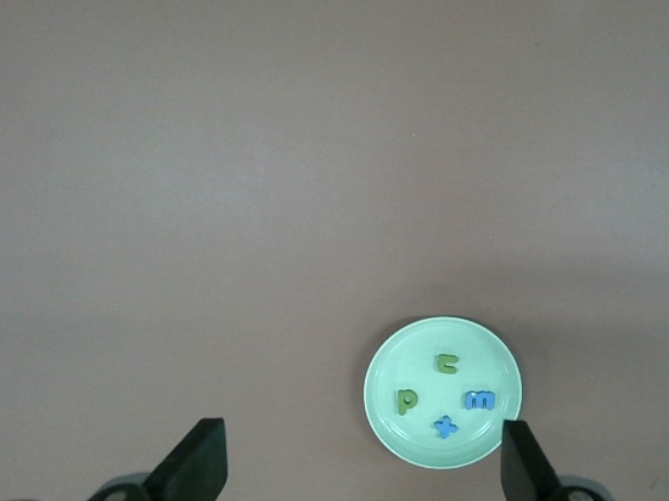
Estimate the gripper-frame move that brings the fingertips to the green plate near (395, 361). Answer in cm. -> 1.3 centimetres to the right, 9.6 centimetres down, 43.7 centimetres forward
